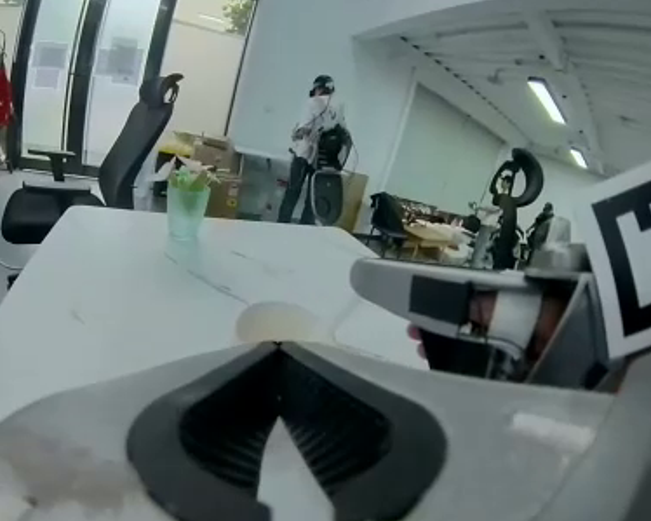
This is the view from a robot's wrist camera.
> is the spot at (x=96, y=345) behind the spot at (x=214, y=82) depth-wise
No.
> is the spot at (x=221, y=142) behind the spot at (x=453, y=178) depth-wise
No.
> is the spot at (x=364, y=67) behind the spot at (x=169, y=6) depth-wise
Yes.
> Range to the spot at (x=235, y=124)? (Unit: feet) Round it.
8 ft.
